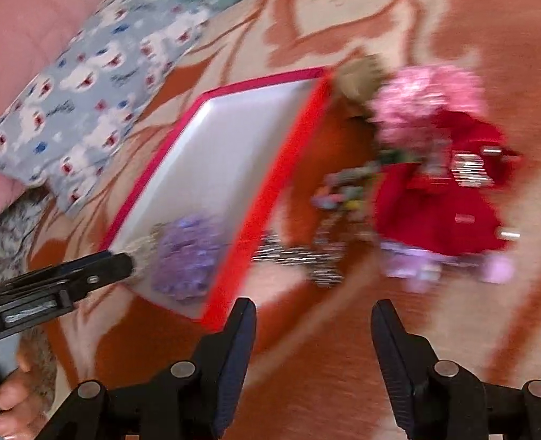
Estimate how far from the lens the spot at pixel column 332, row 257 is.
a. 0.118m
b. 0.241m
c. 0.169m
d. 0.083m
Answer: b
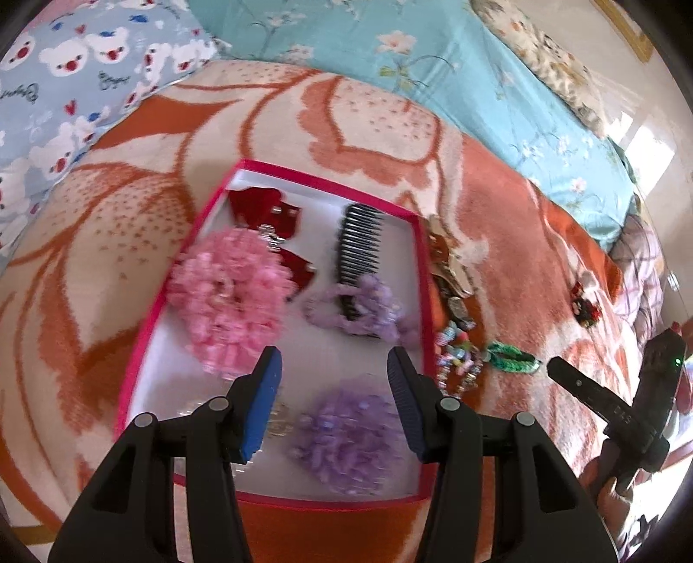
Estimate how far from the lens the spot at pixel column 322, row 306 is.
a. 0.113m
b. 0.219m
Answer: b
